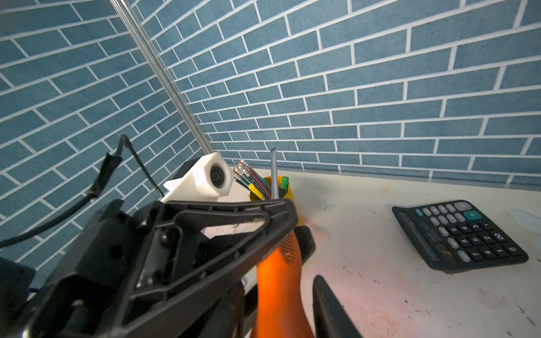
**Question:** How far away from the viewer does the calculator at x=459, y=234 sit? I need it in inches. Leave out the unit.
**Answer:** 12.6

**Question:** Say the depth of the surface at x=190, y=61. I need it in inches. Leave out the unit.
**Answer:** 23.6

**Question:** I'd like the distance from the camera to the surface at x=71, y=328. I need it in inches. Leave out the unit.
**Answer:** 2.9

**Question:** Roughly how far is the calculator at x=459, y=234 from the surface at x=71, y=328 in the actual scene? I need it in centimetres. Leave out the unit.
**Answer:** 46.2

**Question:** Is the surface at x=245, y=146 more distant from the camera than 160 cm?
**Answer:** no

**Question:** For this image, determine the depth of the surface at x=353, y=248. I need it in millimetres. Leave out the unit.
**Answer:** 388

